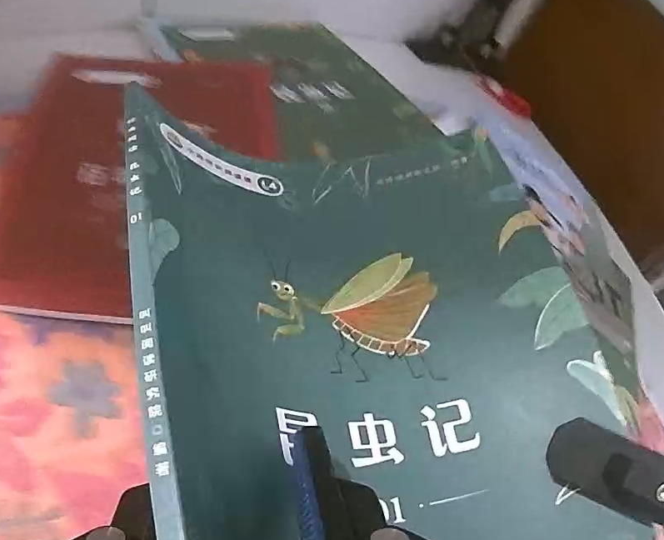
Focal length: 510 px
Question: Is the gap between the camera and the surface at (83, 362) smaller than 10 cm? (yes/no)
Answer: no

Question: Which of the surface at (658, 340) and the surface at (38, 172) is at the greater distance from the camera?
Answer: the surface at (658, 340)

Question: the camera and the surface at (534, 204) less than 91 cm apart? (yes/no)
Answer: yes

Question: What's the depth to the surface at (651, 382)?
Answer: about 42.2 cm

